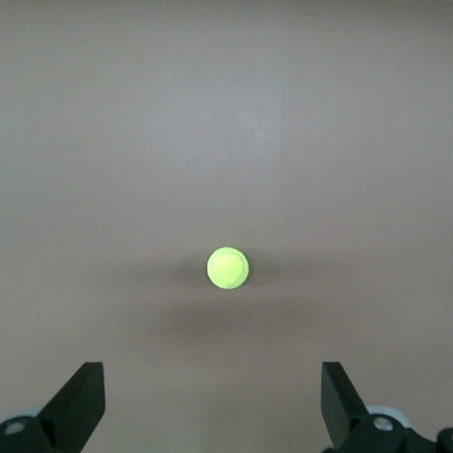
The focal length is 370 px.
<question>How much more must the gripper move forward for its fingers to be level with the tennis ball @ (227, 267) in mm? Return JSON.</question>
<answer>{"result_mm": 403}</answer>
